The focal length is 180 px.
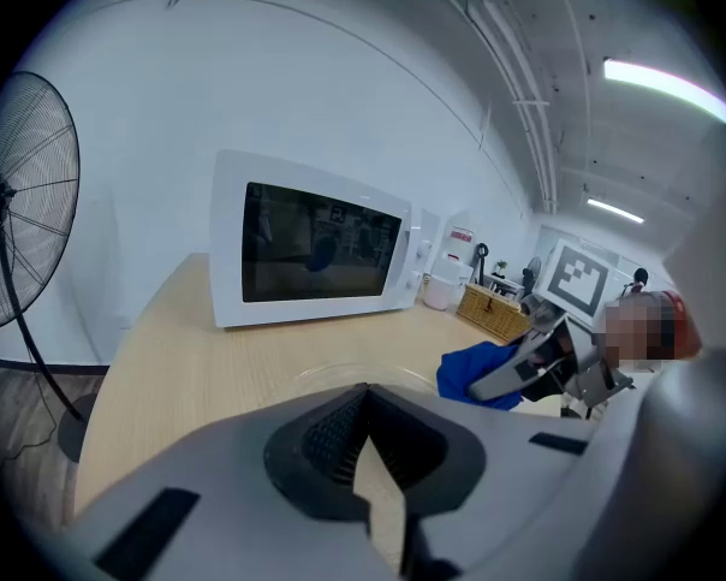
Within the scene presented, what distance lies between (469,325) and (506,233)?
3.232m

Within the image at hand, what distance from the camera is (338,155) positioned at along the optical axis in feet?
2.853

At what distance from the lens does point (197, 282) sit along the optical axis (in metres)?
0.369

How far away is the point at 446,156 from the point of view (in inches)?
51.01

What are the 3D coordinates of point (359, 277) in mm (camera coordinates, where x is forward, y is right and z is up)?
(345, -6, 25)

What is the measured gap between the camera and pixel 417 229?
35.7cm

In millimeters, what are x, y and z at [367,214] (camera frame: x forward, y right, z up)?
(293, 7, 128)

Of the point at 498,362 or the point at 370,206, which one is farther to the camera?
the point at 370,206

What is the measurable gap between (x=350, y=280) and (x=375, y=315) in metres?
0.124

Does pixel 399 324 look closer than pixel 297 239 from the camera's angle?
No

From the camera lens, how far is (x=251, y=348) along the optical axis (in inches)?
9.29

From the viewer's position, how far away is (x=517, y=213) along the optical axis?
8.614ft

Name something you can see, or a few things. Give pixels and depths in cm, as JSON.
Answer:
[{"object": "plate", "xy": [341, 374], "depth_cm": 23.2}]

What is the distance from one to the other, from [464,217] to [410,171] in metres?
0.777

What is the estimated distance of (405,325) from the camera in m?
0.407

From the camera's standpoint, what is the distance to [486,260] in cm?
249.0

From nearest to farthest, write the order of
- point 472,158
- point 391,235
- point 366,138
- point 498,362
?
point 498,362 < point 391,235 < point 366,138 < point 472,158

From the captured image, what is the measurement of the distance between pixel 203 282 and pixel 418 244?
52.9 centimetres
